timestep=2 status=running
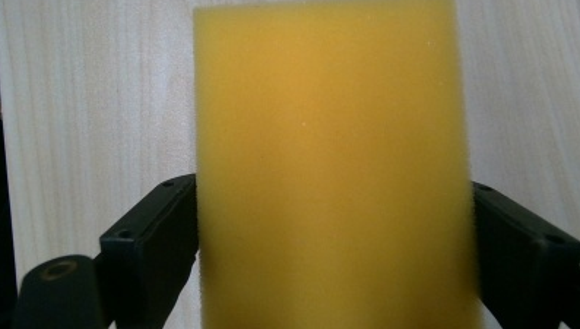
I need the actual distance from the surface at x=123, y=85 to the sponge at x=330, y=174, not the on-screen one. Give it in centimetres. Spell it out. nine centimetres
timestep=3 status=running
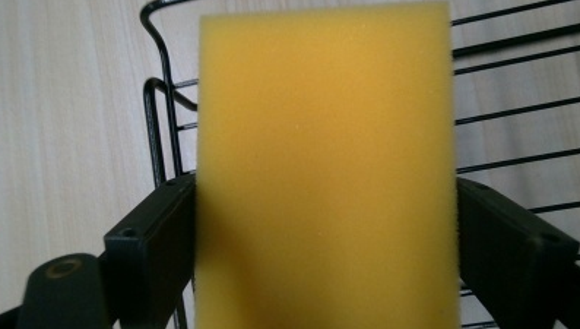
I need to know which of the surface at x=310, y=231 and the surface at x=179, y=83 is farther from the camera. the surface at x=179, y=83
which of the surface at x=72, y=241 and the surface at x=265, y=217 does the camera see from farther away the surface at x=72, y=241
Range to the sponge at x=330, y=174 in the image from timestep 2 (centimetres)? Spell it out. seven centimetres
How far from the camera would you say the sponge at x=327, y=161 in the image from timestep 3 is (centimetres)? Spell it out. eight centimetres
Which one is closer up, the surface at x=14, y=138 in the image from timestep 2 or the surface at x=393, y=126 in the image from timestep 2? the surface at x=393, y=126 in the image from timestep 2
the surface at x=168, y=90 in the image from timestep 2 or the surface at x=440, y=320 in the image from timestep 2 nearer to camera the surface at x=440, y=320 in the image from timestep 2
